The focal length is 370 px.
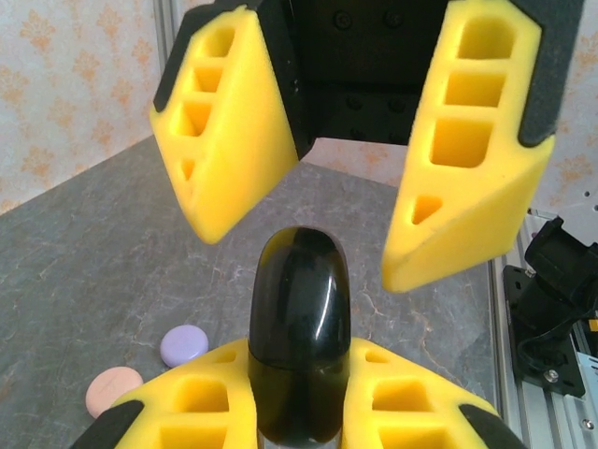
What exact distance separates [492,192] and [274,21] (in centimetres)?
8.1

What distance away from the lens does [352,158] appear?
0.789m

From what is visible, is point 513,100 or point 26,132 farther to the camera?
point 26,132

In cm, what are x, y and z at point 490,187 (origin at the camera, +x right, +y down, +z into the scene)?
(3.6, -0.7, 6.8)

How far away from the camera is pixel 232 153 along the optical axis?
10.1 cm

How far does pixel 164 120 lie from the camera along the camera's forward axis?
10.0 centimetres

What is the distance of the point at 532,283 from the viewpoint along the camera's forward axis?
0.453 m

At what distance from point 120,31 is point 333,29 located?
0.725 meters

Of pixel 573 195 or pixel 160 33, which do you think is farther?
pixel 160 33

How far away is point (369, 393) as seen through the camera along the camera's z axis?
6.5 cm

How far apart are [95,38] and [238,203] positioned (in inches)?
27.87

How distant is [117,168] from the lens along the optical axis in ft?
2.236

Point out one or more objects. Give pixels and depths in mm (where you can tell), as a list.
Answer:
- black case [299, 327]: 65 mm
- pink disc [113, 390]

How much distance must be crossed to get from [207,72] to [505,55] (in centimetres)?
7.3

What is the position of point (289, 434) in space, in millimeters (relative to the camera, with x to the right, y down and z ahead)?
(-1, 40, 69)

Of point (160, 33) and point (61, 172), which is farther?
point (160, 33)

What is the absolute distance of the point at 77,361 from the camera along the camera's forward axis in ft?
1.231

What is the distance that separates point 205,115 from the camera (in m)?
0.100
